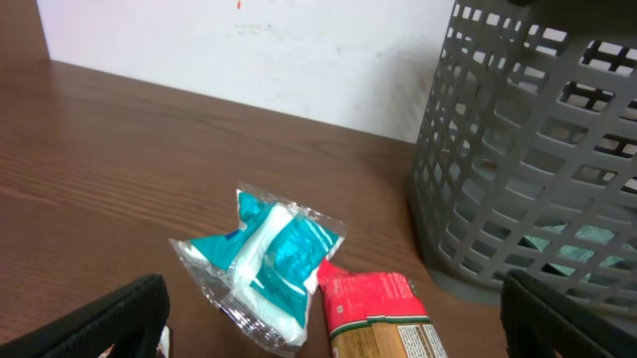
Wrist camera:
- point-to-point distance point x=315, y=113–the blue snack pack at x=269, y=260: 16 inches
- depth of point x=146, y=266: 11 inches
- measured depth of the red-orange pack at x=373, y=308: 10 inches
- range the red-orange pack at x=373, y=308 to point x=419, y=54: 17 inches
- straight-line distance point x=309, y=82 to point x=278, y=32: 4 inches
